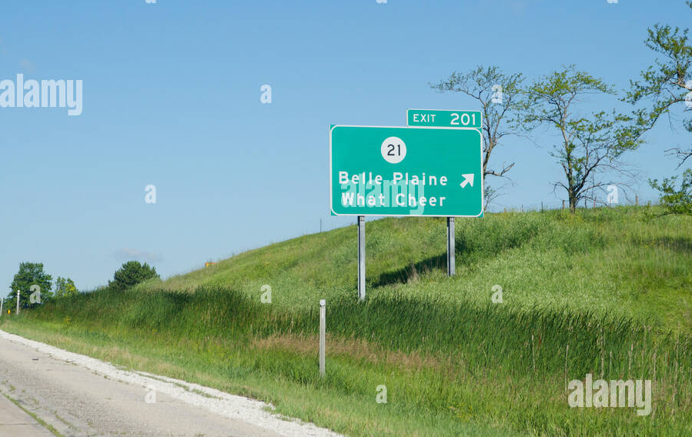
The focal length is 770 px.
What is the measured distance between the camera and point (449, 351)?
1737cm

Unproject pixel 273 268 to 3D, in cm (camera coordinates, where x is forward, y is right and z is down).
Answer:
(6345, -592, 415)

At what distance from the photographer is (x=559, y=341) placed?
1674cm

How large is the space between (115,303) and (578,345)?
26.0 metres

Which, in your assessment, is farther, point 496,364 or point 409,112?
point 409,112

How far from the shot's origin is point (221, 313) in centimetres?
2741

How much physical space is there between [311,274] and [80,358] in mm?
34354

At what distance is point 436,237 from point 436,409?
3632cm

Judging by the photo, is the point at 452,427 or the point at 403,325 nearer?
the point at 452,427

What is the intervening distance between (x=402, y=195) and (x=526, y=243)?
12.5 m

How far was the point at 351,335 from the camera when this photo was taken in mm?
20373

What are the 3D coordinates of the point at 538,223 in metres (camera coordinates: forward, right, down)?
(41.48, 10.50, 0.27)

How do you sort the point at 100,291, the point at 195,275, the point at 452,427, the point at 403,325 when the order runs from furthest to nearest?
1. the point at 195,275
2. the point at 100,291
3. the point at 403,325
4. the point at 452,427

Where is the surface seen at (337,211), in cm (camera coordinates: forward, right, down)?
(2934, -31, -25)

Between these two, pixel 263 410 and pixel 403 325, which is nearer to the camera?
pixel 263 410

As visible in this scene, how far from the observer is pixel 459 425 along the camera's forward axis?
1126cm

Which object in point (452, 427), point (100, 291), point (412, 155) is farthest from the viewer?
point (100, 291)

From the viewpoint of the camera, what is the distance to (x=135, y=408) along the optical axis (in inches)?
472

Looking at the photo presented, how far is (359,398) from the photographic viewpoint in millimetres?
13686

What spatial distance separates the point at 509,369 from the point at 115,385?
7804 millimetres

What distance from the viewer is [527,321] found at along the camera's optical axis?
1945 centimetres

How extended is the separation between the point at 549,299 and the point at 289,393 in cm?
1859

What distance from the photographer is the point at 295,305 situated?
38.9 meters
